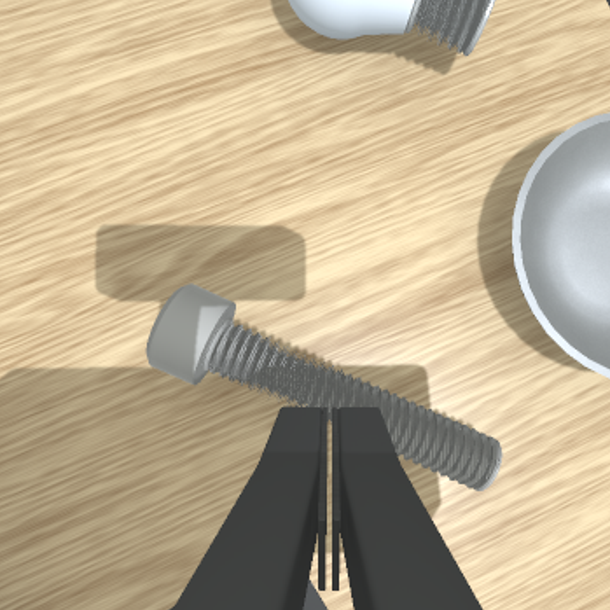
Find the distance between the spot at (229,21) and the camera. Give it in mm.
187
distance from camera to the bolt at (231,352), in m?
0.147
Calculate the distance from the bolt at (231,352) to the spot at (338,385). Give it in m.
0.037
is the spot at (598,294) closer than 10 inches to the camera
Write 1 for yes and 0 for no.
1
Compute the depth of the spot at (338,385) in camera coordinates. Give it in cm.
14.8
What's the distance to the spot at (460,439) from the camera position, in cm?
14.5
